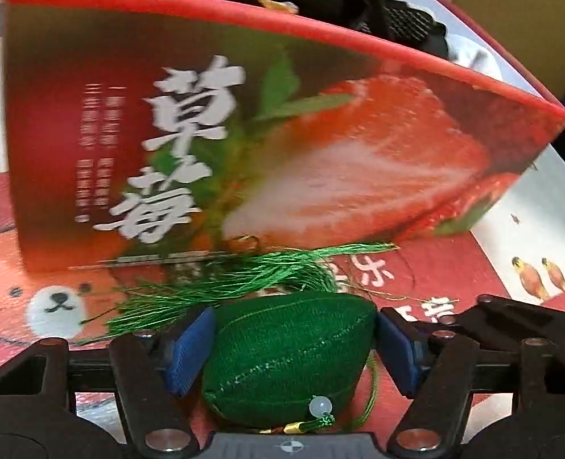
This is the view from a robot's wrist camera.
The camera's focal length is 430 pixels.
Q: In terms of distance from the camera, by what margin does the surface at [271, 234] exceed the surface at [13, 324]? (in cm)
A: 5.5
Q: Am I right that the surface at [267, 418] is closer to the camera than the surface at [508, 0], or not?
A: yep
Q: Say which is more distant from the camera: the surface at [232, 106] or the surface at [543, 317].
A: surface at [543, 317]
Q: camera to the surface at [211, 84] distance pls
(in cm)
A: 12.0
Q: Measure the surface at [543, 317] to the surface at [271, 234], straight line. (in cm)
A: 13.9
